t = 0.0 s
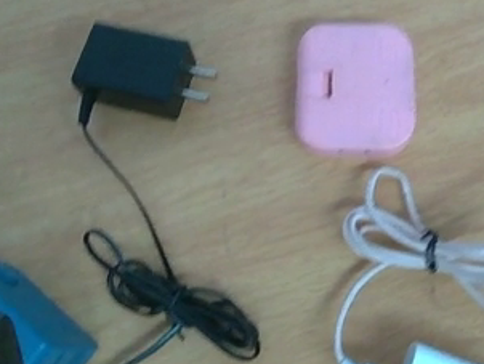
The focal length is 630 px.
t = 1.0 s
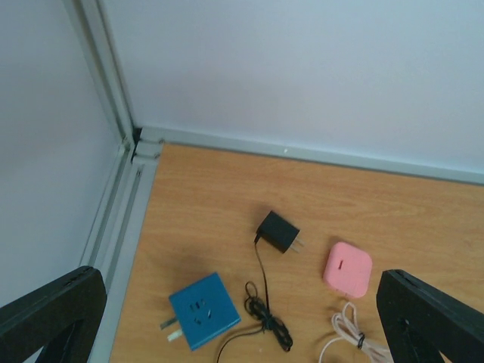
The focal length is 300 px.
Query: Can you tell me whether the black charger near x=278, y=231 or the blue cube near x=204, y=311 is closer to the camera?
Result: The blue cube is closer to the camera.
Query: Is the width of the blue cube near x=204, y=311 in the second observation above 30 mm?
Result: Yes
